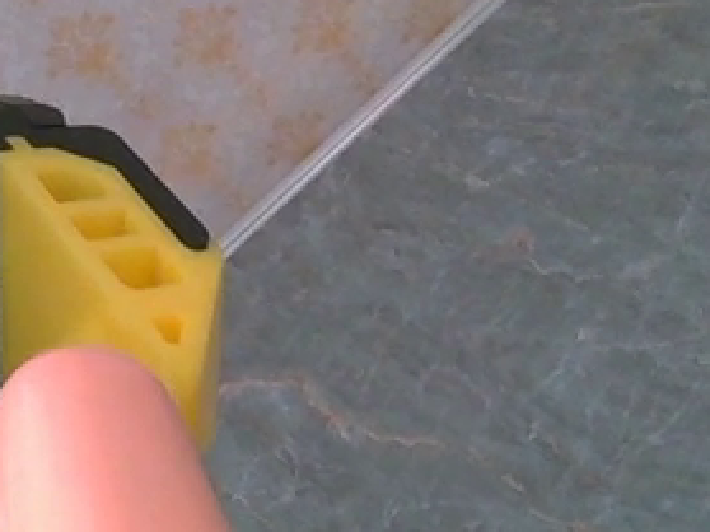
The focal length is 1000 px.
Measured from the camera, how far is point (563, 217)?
23.13 inches

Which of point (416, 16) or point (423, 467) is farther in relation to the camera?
point (416, 16)

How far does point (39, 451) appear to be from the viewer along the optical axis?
0.09m

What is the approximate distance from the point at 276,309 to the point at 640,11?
292 millimetres

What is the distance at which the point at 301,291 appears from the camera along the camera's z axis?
2.178 feet

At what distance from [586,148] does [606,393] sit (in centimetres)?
16.2

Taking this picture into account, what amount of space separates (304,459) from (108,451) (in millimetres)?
504

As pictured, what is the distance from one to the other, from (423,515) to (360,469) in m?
0.05

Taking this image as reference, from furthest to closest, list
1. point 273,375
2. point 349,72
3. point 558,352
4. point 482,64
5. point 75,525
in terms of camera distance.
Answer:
point 349,72 > point 482,64 > point 273,375 > point 558,352 > point 75,525

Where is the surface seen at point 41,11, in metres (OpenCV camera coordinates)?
(-0.212, -0.174, 0.655)

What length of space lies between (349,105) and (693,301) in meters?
0.37

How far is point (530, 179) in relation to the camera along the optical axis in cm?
61.6

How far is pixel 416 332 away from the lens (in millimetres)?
596

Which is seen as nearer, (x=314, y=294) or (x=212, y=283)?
(x=212, y=283)

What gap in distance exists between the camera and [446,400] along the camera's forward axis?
21.99 inches

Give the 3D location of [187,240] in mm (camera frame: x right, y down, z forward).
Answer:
(-26, -4, 154)

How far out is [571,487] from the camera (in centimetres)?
49.4

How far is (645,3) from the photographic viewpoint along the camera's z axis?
649mm

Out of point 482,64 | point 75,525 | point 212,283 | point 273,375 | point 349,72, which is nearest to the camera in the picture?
point 75,525

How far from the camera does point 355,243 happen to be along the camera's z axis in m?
0.66

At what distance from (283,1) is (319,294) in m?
0.23

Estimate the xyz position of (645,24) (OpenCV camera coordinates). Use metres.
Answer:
(0.172, -0.146, 0.639)
